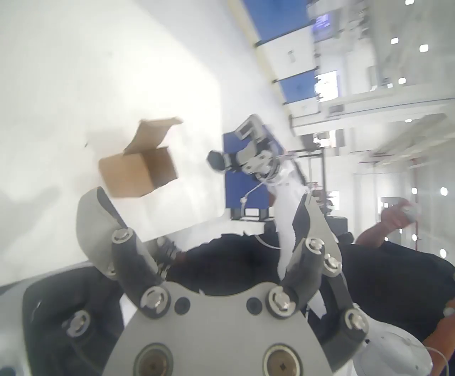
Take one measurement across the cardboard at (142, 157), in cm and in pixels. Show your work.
Real size ≈ 13.6 cm
Edge pixels: (98, 161), (170, 156)
Size in pixels = √((170 − 98)² + (161 − 156)²) = 72 px
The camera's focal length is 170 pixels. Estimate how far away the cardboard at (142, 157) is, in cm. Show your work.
Distance from the camera = focal length × real size ÷ size in pixels = 170 × 13.6 ÷ 72 = 32.1 cm
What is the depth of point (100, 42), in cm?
32.5
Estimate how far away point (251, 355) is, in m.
0.046
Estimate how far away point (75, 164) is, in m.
0.289
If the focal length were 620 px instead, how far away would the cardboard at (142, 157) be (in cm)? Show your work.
Distance from the camera = focal length × real size ÷ size in pixels = 620 × 13.6 ÷ 72 = 117.1 cm
